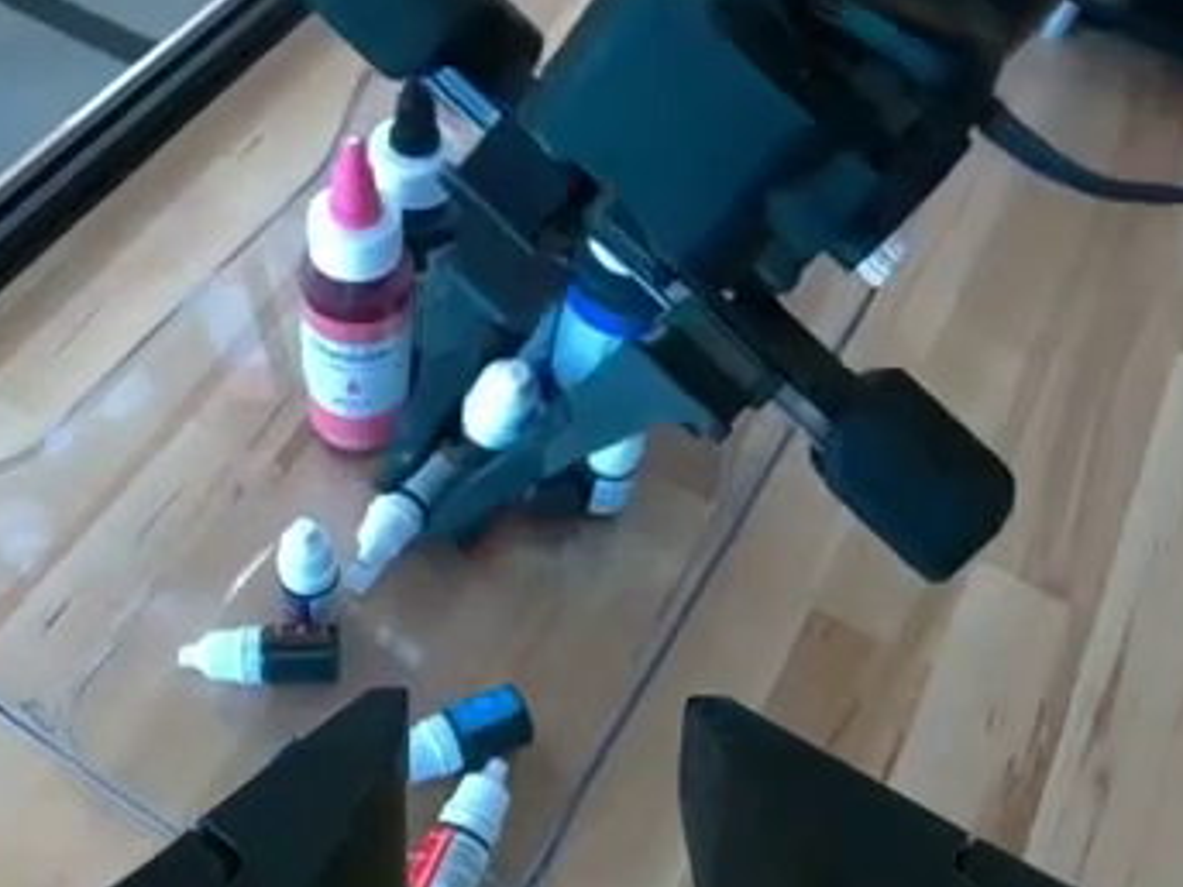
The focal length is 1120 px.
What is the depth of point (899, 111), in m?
0.223
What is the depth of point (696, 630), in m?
0.371
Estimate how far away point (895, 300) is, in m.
0.458
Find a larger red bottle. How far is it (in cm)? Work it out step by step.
Location: (355, 328)
Opposite edges: (304, 293), (410, 293)
Span in pixels = 410 - 304 = 106 px
Physical span: about 3.2 cm
Distance from the camera = focal length * physical span / span in pixels = 1120 * 3.2 / 106 = 33.8 cm
